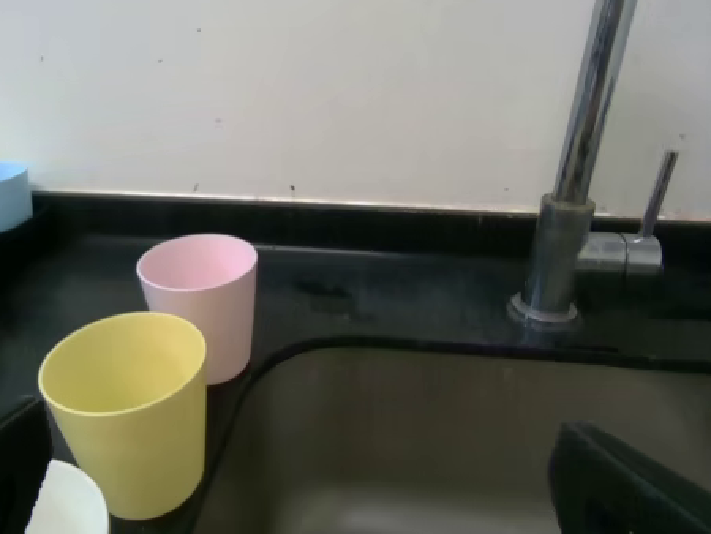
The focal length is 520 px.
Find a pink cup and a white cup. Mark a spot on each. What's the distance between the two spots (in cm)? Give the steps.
Pink cup: pixel (203, 304), depth ~ 30.8 cm
White cup: pixel (68, 504), depth ~ 17.2 cm
Difference across the image ~ 5.8 cm
Depth difference = 30.8 - 17.2 = 13.6 cm
Straight-line distance = sqrt(difference across the image**2 + depth difference**2) = sqrt(5.8**2 + 13.6**2) = 14.8 cm
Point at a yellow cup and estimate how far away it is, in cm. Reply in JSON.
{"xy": [125, 413], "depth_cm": 21.5}
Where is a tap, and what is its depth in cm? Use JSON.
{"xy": [585, 141], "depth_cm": 36.4}
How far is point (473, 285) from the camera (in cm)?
46.4
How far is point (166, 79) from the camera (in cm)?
48.9
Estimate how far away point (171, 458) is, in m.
0.239
